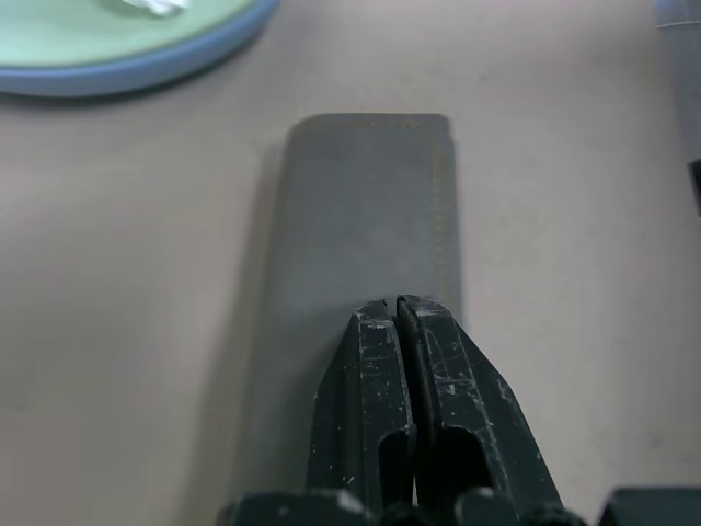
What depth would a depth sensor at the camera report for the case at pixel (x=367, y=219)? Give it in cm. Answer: ~11.9 centimeters.
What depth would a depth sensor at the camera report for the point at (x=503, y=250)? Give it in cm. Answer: ~15.5 centimeters.
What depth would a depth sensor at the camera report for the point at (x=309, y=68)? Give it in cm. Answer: ~19.7 centimeters.
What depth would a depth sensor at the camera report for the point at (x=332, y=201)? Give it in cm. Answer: ~12.2 centimeters.
